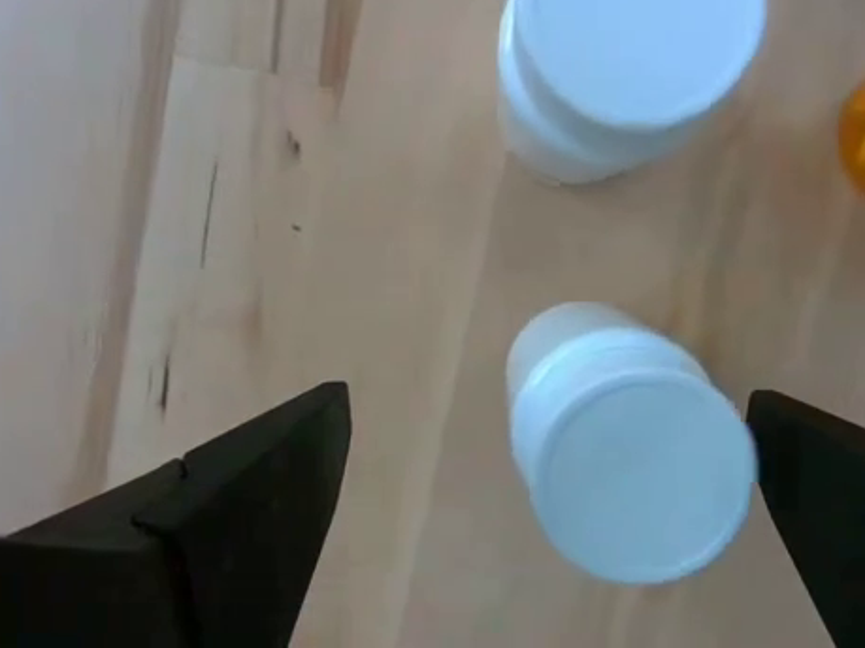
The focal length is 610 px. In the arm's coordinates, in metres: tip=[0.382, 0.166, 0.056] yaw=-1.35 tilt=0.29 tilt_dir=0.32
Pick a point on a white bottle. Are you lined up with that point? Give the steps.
White bottle: at (630, 449)
Spot straight below the gripper: (560, 422)
Offset right in the image: about 0.009 m
Offset up in the image: about 0.000 m
Image right, in the arm's axes = (cos(yaw), sin(yaw)) = (cos(-1.35), sin(-1.35)) = (0.219, -0.976)
Image up, in the arm's axes = (-sin(yaw), cos(yaw)) = (0.976, 0.219)
Move = offset right * image right + offset up * image up = 0.009 * (0.219, -0.976) + 0.000 * (0.976, 0.219) = (0.002, -0.009) m
New position = tip + move = (0.382, 0.166) + (0.002, -0.009) = (0.384, 0.157) m
Distance to move = sqrt(0.002^2 + (-0.009)^2) = 0.009 m
Lined up (within 0.02 m)? 0.009 < 0.02, so yes
